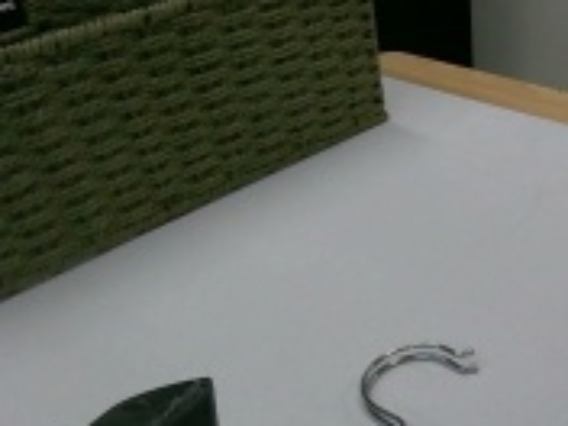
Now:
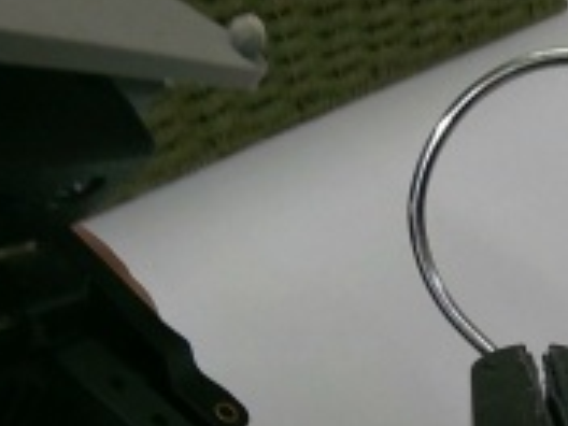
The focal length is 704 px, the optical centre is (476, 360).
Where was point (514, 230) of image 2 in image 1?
[350, 276]
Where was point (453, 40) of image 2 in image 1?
[294, 147]
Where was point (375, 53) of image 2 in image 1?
[228, 160]
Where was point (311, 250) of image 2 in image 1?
[182, 310]
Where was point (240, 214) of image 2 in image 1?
[119, 292]
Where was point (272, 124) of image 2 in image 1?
[144, 222]
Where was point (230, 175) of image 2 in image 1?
[109, 265]
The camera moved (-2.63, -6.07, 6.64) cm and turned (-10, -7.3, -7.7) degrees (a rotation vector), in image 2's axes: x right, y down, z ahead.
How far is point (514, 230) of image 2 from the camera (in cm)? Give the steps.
Match in image 1: (350, 276)
Lens distortion: small
With the camera's turn undone = (350, 276) rotated by (10, 7.3, 7.7) degrees = (459, 139)
Parallax in y = 139 − 230 = -91 px
Pixels from centre = 139 − 360 = -221 px
Depth = (focal length × move down − pixels from centre × move ahead) / parallax = (704 × (-6.07) − (-221) × 6.64) / (-91) = (-4273.28 − (-1467.44)) / (-91) = -2805.84 / (-91) = 30.8 cm
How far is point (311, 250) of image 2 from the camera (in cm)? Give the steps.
Match in image 1: (182, 310)
Lens distortion: small
With the camera's turn undone = (182, 310) rotated by (10, 7.3, 7.7) degrees = (292, 156)
Parallax in y = 156 − 250 = -94 px
Pixels from centre = 156 − 360 = -204 px
Depth = (focal length × move down − pixels from centre × move ahead) / parallax = (704 × (-6.07) − (-204) × 6.64) / (-94) = (-4273.28 − (-1354.56)) / (-94) = -2918.72 / (-94) = 31.1 cm
